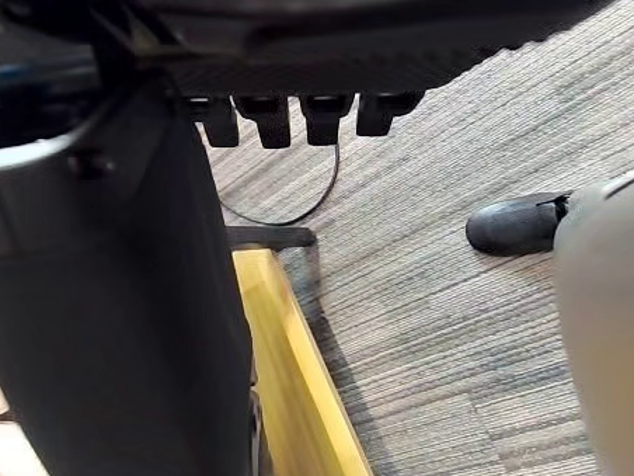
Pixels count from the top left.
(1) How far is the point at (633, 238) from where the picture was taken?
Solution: 160 mm
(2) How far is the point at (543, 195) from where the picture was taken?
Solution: 527 mm
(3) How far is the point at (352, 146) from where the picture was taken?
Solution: 631 mm
